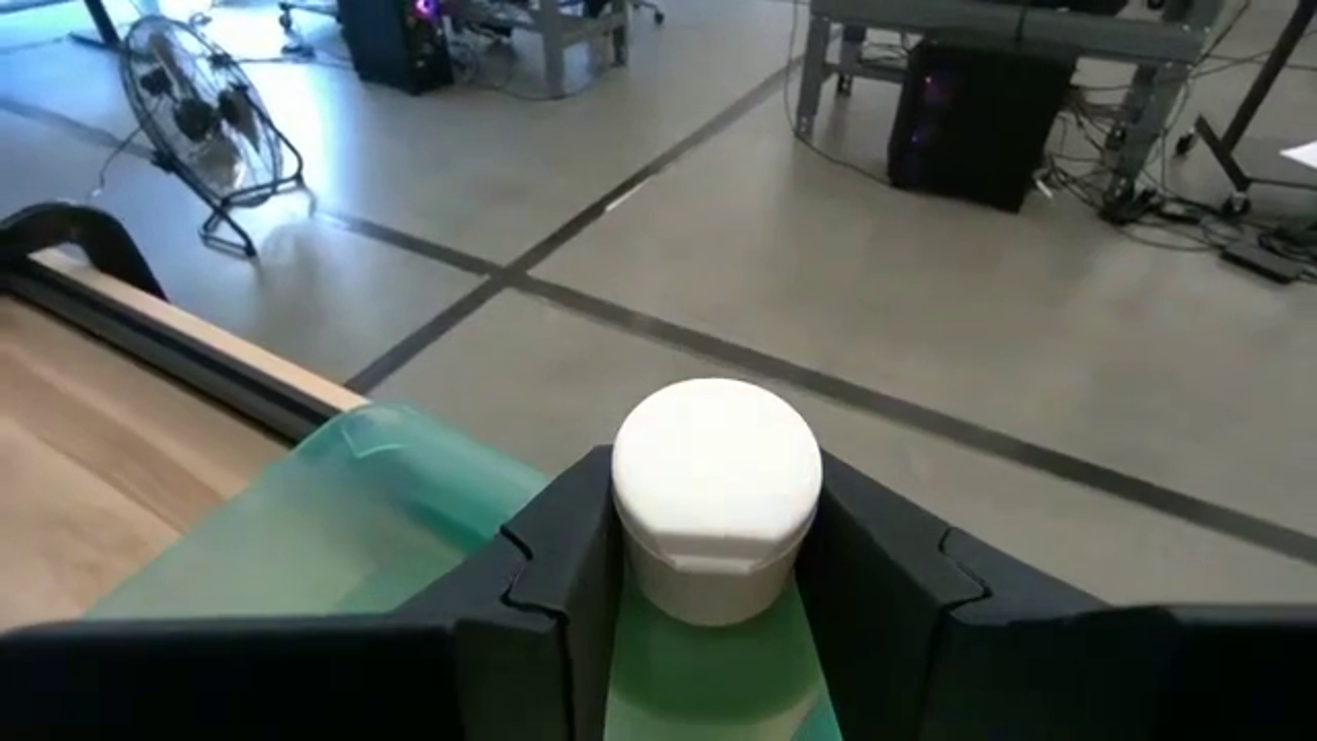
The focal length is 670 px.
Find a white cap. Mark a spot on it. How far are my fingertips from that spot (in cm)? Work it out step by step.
Where the fingertips would meet: at (719, 477), depth ≈ 10.9 cm
White cap: at (715, 445), depth ≈ 8.9 cm
Forward = object depth - fingertip depth = 8.9 - 10.9 = -2.0 cm
Right of the fingertips ≈ -0.3 cm
Down from the fingertips ≈ -0.8 cm
Straight-line distance = √(forward² + right² + down²) = √((-2.0)² + (-0.3)² + (-0.8)²) = 2.2 cm
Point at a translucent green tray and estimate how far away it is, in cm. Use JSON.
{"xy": [392, 492], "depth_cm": 25.2}
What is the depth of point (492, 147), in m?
2.628
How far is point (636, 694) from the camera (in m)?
0.095
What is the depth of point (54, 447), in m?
0.305
